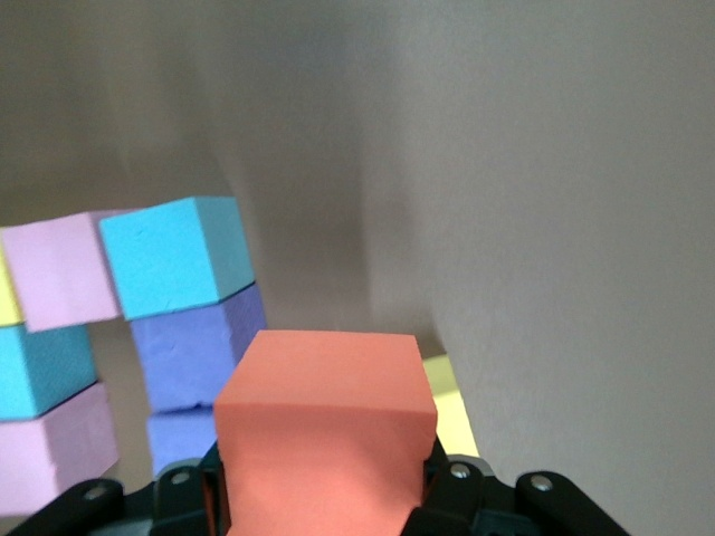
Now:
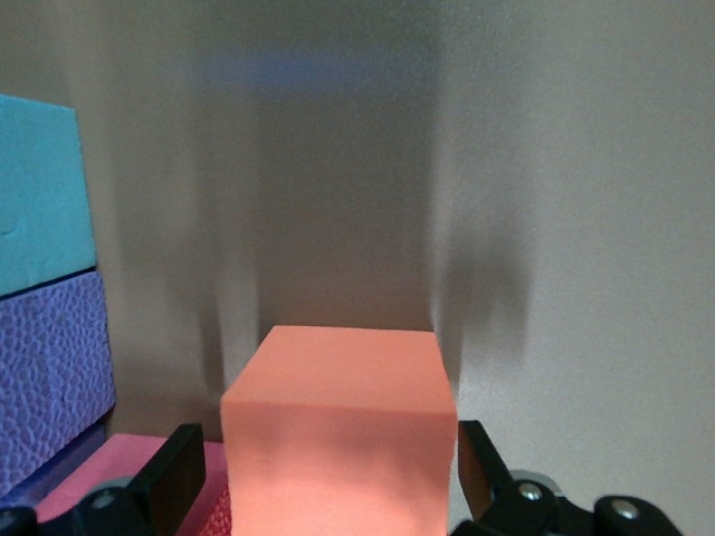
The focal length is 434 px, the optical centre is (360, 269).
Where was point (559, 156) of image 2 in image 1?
[501, 171]
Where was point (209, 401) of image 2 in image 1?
hidden
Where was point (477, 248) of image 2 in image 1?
[468, 230]
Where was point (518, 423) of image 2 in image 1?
[515, 328]
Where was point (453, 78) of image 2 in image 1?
[435, 142]
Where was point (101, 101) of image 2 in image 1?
[248, 190]
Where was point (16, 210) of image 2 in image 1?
[228, 252]
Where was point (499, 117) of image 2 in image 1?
[465, 157]
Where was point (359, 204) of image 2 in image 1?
[397, 218]
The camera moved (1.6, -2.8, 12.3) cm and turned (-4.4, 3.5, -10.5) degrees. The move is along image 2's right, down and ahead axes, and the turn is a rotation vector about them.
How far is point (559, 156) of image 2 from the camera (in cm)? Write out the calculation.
Match in image 1: (501, 171)
Lens distortion: small
Corrected for the turn = (501, 171) rotated by (4.4, -3.5, 10.5) degrees = (493, 163)
Parallax in x = 493 - 559 = -66 px
Pixels from centre = 493 - 360 = 133 px
Depth = (focal length * move right - pixels from centre * move ahead) / parallax = (434 * 1.6 - 133 * 12.3) / (-66) = (694.4 - 1635.9) / (-66) = -941.5 / (-66) = 14.3 cm
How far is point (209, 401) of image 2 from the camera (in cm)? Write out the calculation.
Match in image 1: hidden, so can't triangulate
Estimated depth: about 17.9 cm
